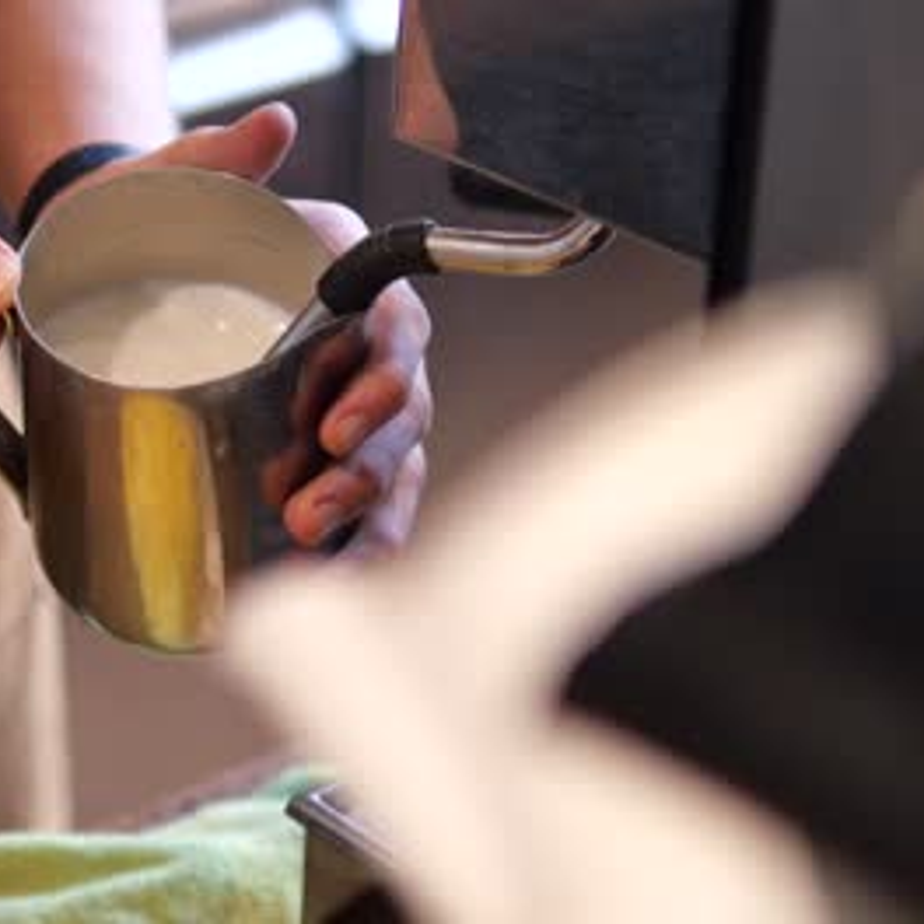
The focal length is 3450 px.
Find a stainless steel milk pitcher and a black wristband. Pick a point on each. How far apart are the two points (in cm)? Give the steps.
Stainless steel milk pitcher: pixel (218, 435), depth ≈ 82.9 cm
Black wristband: pixel (68, 176), depth ≈ 99.2 cm
Difference across the image ≈ 8.5 cm
Depth difference = 99.2 − 82.9 = 16.3 cm
Total distance = √(difference across the image² + depth difference²) = √(8.5² + 16.3²) = 18.4 cm
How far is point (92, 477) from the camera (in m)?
0.844
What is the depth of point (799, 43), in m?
0.654
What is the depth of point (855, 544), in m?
0.580
